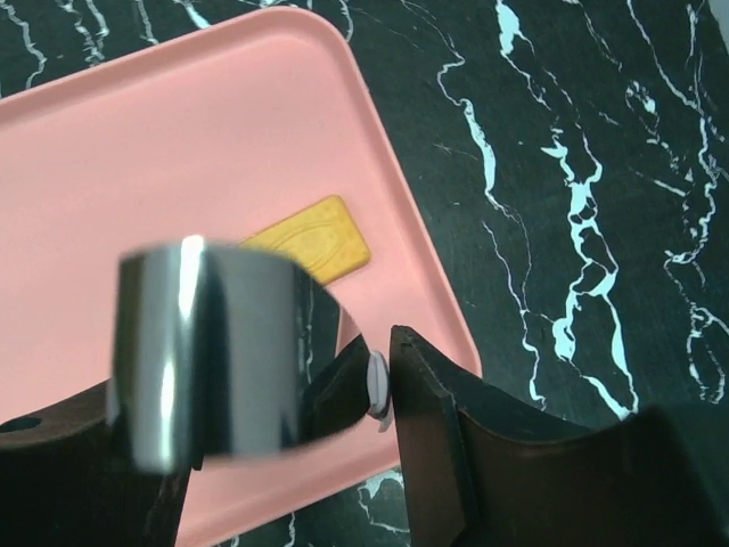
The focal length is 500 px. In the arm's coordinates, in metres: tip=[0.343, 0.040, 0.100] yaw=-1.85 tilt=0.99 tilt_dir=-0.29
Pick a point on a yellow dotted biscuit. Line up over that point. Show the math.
Yellow dotted biscuit: pixel (314, 236)
Going straight down, the gripper lands at: (301, 336)
Error right in the picture ≈ 0.004 m
Error up in the picture ≈ 0.046 m
Picture right, in the arm's axes = (cos(yaw), sin(yaw)) = (cos(-1.85), sin(-1.85)) = (-0.276, -0.961)
Picture up, in the arm's axes = (-sin(yaw), cos(yaw)) = (0.961, -0.276)
Move = error right × picture right + error up × picture up = 0.004 × (-0.276, -0.961) + 0.046 × (0.961, -0.276) = (0.043, -0.017) m
New position = tip + move = (0.343, 0.040) + (0.043, -0.017) = (0.386, 0.023) m
Distance to move = √(0.043² + (-0.017)²) = 0.046 m
Already lined up (within 0.02 m)? 0.046 ≥ 0.02, so no
